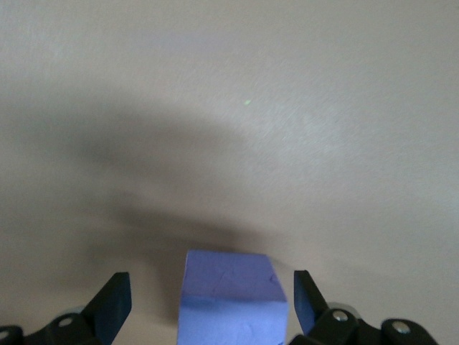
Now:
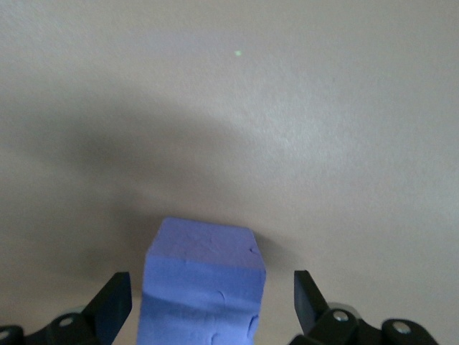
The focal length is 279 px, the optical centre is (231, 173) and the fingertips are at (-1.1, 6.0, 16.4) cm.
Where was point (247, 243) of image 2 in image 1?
[267, 272]
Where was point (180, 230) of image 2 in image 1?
[204, 264]
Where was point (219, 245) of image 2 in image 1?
[242, 277]
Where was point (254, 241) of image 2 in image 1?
[272, 269]
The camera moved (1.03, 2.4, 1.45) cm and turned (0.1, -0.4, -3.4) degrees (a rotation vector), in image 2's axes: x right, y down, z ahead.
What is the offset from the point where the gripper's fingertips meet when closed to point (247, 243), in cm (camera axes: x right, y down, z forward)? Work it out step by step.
Same point in image 1: (267, 272)
Lens distortion: small
Without the rotation = (267, 272) rotated by (-0.1, 0.4, 3.4) degrees = (263, 275)
Shift in y = 275 - 243 = 32 px
Pixels from centre = 275 - 173 = 102 px
Depth = (focal length * move down - pixels from centre * move ahead) / shift = (279 * 2.4 - 102 * 1.45) / 32 = (669.6 - 147.9) / 32 = 521.7 / 32 = 16.3 cm
Right of the camera = (x - centre x) * depth / focal length = (247 - 231) * 16.3 / 279 = 0.9 cm
Down from the camera = (y - centre y) * depth / focal length = (243 - 173) * 16.3 / 279 = 4.1 cm
From the fingertips = (right, down, depth) - fingertips = (0.9, 4.1, 16.3) - (-1.1, 6.0, 16.4) = (2.0, -1.9, -0.1) cm
Is that point where the fingertips would close? no
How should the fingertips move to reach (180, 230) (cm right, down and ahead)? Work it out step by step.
Same point in image 1: (204, 264)
Lens distortion: small
Without the rotation = (204, 264) rotated by (-0.1, 0.4, 3.4) degrees = (201, 263)
Shift in y = 263 - 230 = 33 px
Pixels from centre = 263 - 173 = 90 px
Depth = (focal length * move down - pixels from centre * move ahead) / shift = (279 * 2.4 - 90 * 1.45) / 33 = (669.6 - 130.5) / 33 = 539.1 / 33 = 16.3 cm
Right of the camera = (x - centre x) * depth / focal length = (180 - 231) * 16.3 / 279 = -3.0 cm
Down from the camera = (y - centre y) * depth / focal length = (230 - 173) * 16.3 / 279 = 3.3 cm
From the fingertips = (right, down, depth) - fingertips = (-3.0, 3.3, 16.3) - (-1.1, 6.0, 16.4) = (-1.9, -2.7, -0.1) cm
Is that point where the fingertips would close? no
